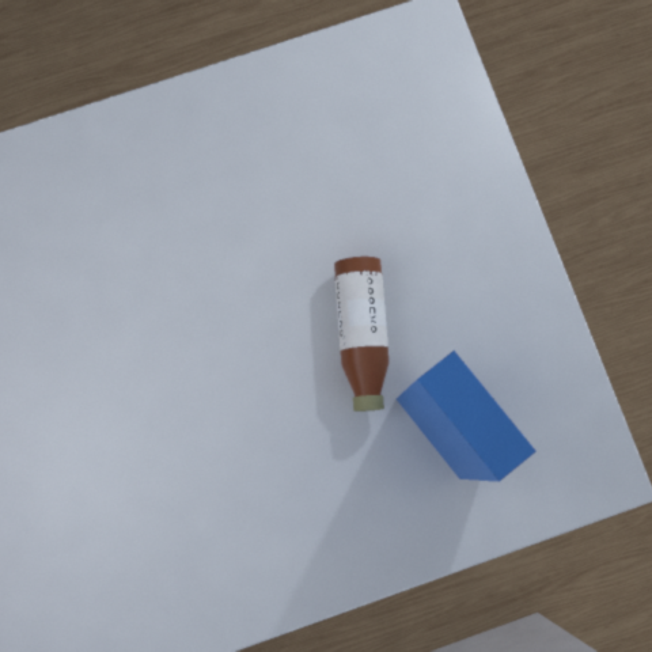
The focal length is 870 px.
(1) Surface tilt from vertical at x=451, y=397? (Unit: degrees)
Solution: 90
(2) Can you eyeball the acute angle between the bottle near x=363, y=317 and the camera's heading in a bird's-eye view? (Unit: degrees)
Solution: 7
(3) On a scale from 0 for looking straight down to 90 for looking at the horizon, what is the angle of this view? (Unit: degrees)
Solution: 9
